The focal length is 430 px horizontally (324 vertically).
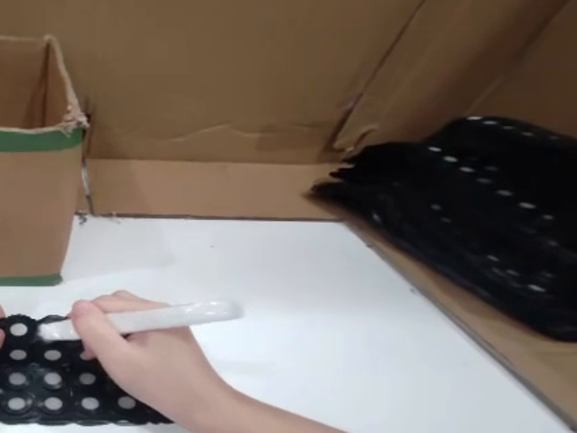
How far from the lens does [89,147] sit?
55.9cm

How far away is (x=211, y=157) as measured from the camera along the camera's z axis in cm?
64.0

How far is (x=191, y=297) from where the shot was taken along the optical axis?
14.69 inches

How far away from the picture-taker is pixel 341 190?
60.9 cm

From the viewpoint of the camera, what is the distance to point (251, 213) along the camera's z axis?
1.757 feet

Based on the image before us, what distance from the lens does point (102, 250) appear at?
39.9cm

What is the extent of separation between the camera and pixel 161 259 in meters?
0.412

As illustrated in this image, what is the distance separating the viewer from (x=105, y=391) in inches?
9.17

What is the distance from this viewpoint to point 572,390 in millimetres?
384

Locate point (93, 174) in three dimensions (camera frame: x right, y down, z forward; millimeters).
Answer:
(-213, -84, 532)
